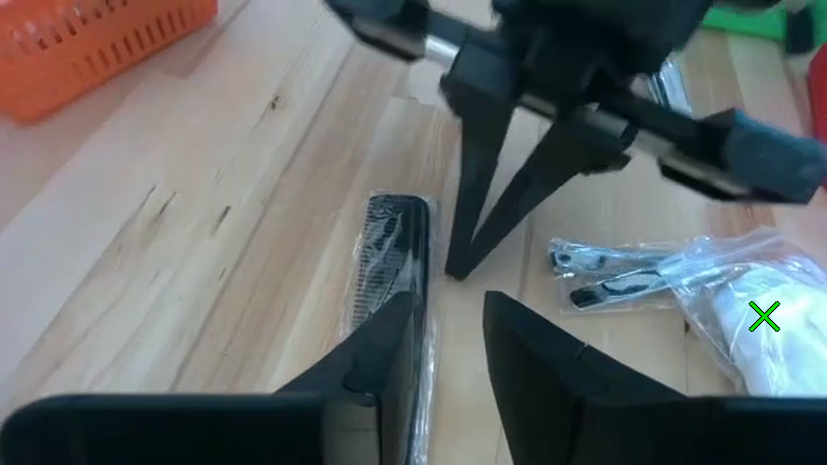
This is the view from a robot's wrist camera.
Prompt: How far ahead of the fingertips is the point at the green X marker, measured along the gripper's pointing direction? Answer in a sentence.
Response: I'd say 0.051 meters.

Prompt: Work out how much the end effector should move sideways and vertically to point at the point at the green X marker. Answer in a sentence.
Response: The move is 0.132 meters to the right and 0.033 meters down.

